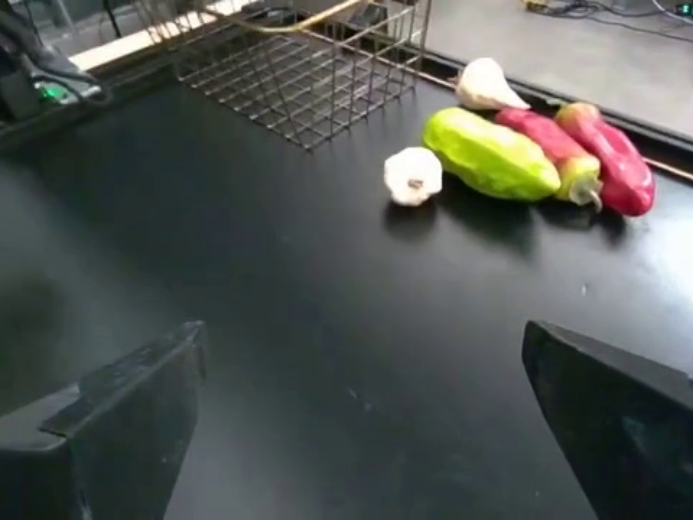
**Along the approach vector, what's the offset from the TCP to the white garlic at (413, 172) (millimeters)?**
Close to 259 millimeters.

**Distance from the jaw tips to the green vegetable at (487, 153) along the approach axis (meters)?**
0.262 meters along the approach axis.

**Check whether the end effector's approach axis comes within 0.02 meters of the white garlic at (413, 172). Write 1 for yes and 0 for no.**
0

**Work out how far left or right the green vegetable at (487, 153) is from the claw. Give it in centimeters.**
About 10.7 centimeters right, I think.

